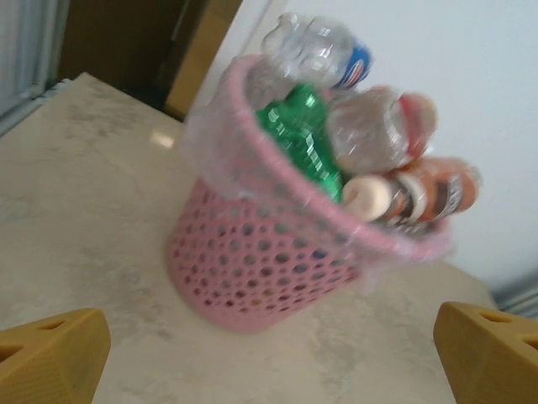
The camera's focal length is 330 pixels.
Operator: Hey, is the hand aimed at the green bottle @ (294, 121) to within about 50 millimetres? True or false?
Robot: True
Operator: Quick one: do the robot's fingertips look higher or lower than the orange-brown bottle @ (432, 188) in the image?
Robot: In the image, the robot's fingertips appear lower than the orange-brown bottle @ (432, 188).
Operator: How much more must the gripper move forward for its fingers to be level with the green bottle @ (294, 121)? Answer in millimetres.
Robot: Looks like 187 millimetres.
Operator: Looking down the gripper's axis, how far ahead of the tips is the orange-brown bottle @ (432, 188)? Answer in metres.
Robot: Roughly 0.164 metres ahead of the tips.
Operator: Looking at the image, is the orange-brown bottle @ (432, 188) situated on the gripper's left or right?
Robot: The orange-brown bottle @ (432, 188)? right.
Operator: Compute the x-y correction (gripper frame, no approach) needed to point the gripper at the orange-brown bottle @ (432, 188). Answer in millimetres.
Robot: Move the gripper 128 millimetres to the right and 32 millimetres down.
